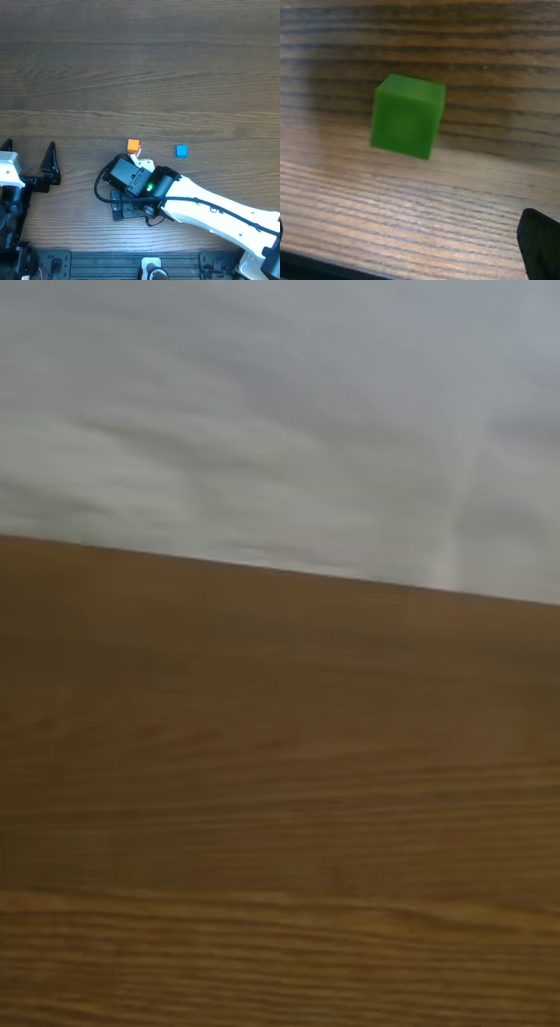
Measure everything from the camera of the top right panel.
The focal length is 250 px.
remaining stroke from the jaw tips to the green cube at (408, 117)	2.2 cm
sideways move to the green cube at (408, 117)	0.2 cm to the right
